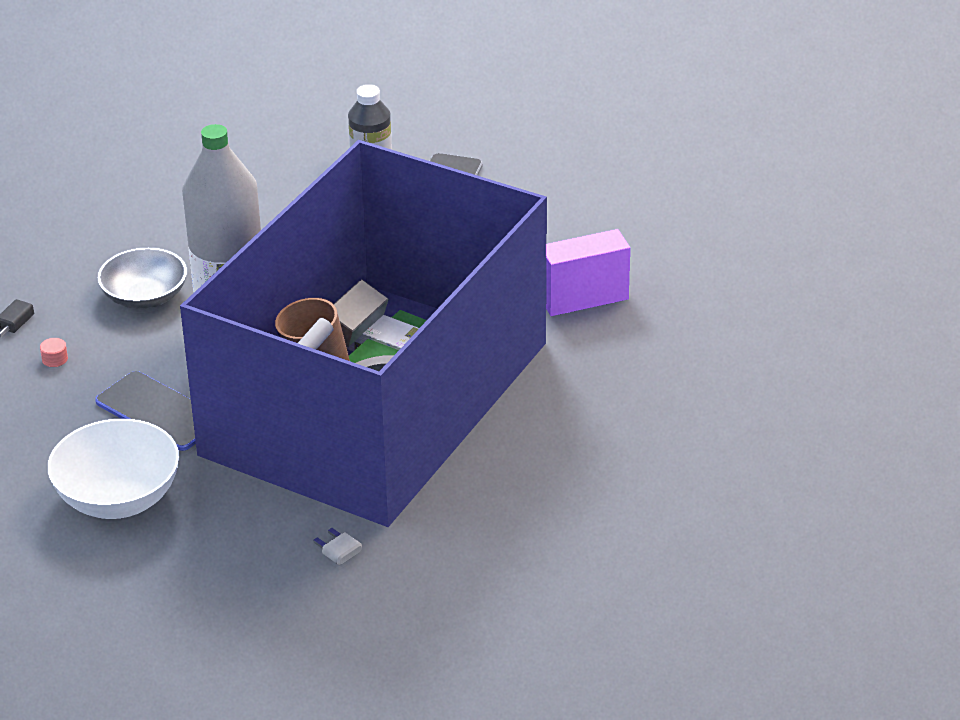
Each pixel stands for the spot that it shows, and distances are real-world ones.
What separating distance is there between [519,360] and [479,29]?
2.692ft

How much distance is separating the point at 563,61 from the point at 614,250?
1.938ft

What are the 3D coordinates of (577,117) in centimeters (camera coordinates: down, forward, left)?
(-34.1, 328.6, -13.7)

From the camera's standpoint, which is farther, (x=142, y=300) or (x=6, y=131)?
(x=6, y=131)

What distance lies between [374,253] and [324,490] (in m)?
0.409

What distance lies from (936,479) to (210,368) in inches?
33.01

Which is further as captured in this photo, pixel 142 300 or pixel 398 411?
pixel 142 300

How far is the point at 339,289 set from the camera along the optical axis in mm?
2912

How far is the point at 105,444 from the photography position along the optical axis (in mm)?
2701

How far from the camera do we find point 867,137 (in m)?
3.237

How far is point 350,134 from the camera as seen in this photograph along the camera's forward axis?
3151mm

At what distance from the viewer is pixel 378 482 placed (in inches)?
101.97

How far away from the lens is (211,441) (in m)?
2.698

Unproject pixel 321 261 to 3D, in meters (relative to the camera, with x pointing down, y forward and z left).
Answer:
(-0.120, 2.846, 0.193)

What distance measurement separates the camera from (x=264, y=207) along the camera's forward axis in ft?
10.241

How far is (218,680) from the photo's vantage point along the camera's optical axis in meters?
2.445

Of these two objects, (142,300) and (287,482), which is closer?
(287,482)
